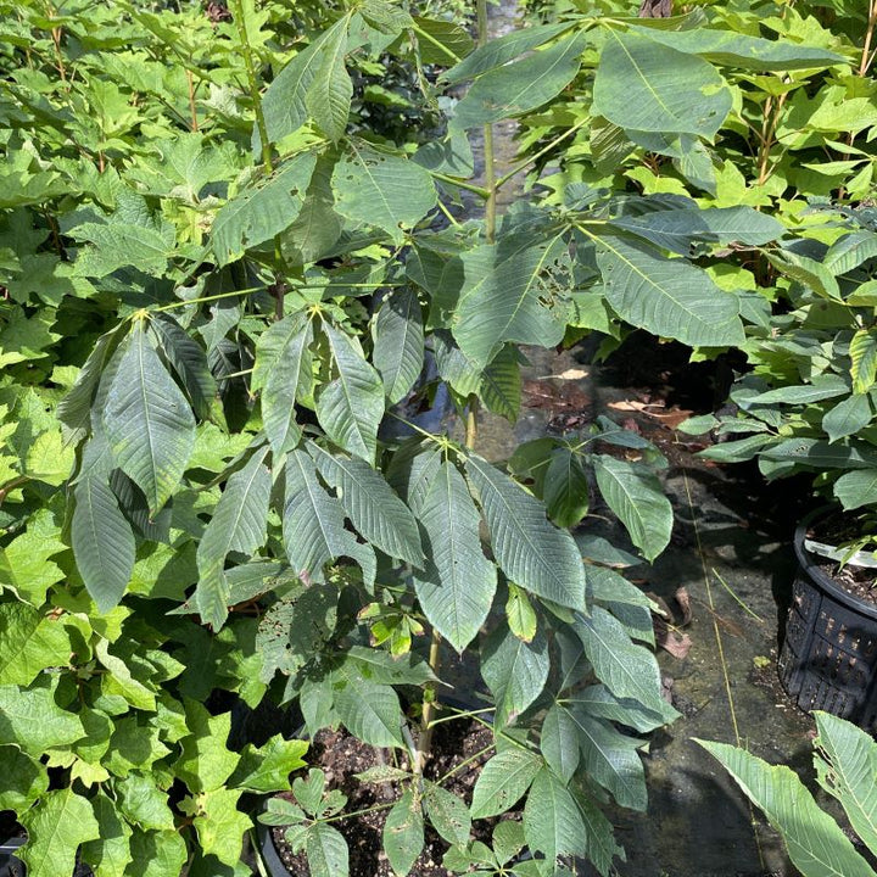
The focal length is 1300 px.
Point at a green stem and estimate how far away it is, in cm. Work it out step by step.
Location: (541, 152)
Opposite edges: (495, 186), (588, 118)
Apparent size = sqrt((588 - 495)^2 + (186 - 118)^2) = 115 px
Real size: about 9.3 cm
Distance from the camera = focal length * real size / apparent size = 1300 * 9.3 / 115 = 105.1 cm
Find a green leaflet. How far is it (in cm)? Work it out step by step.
Location: (743, 49)
Opposite edges: (631, 29), (843, 61)
Apparent size = sqrt((843 - 631)^2 + (61 - 29)^2) = 214 px
Real size: about 13.7 cm
Distance from the camera = focal length * real size / apparent size = 1300 * 13.7 / 214 = 83.2 cm
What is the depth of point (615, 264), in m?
0.931
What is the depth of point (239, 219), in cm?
93.0
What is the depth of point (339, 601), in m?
1.226
